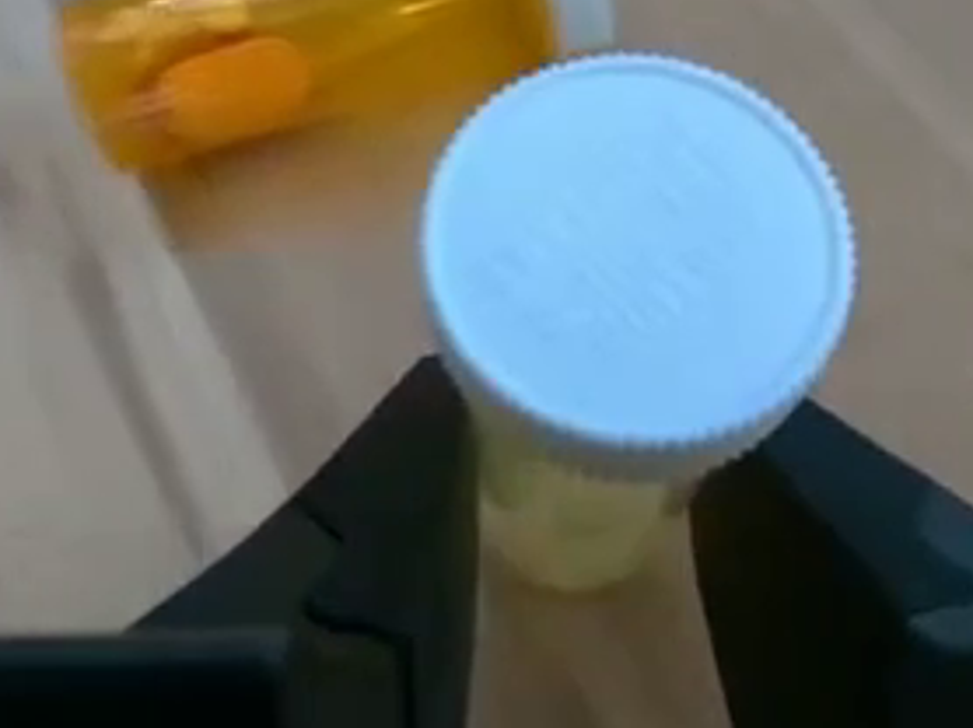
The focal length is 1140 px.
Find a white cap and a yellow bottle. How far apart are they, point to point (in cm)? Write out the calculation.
White cap: pixel (638, 222), depth: about 6.9 cm
Yellow bottle: pixel (404, 5), depth: about 13.6 cm
Offset across the image: about 3.1 cm
Depth offset = 13.6 - 6.9 = 6.7 cm
Straight-line distance = sqrt(offset across the image^2 + depth offset^2) = sqrt(3.1^2 + 6.7^2) = 7.4 cm
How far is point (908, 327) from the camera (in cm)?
12.9
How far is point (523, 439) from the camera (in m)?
0.067
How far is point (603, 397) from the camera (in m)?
0.065
